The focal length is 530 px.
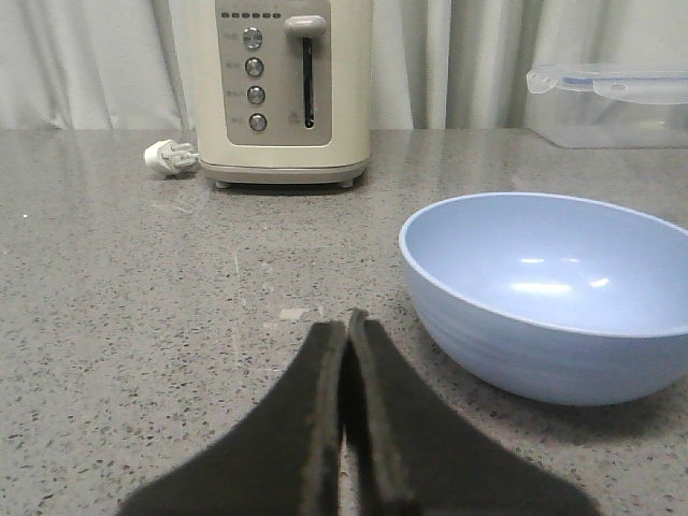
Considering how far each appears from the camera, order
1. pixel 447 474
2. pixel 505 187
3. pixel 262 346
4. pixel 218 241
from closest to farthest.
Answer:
pixel 447 474 → pixel 262 346 → pixel 218 241 → pixel 505 187

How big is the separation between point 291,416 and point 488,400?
16.5 cm

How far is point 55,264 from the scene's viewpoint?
331 millimetres

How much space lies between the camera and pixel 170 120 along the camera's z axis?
0.67 m

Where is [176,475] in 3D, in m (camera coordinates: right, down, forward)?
(-0.020, 0.028, 0.063)

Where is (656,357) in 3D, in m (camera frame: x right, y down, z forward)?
(0.100, 0.040, 0.171)

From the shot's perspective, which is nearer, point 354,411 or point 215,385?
point 354,411

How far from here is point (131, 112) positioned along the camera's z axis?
26.03 inches

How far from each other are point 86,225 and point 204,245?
101 mm

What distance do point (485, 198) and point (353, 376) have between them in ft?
0.66

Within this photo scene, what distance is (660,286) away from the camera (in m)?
0.25

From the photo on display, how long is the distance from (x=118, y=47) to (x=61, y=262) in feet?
1.28

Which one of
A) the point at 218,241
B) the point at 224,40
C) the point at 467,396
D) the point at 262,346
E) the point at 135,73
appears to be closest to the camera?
the point at 467,396

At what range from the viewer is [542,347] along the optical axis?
0.18 metres

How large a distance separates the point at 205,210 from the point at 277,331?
0.18m

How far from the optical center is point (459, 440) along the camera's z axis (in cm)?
7.1

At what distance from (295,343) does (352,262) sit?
3.57 inches

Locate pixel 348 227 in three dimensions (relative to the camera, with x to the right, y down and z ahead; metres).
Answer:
(0.003, -0.005, 0.386)

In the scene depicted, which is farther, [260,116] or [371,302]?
[260,116]

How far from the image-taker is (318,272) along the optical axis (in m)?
0.32

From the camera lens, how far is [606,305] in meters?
0.26

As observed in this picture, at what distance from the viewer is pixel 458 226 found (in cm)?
28.0

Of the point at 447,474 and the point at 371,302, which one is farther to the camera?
the point at 371,302
